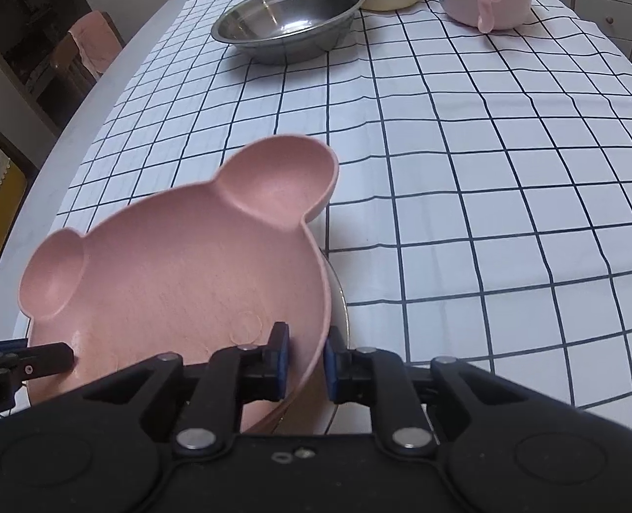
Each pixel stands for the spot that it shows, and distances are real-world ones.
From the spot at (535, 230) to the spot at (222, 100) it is 32.8 centimetres.
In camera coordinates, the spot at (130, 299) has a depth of 20.1 centimetres.
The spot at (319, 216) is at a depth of 25.3 centimetres.
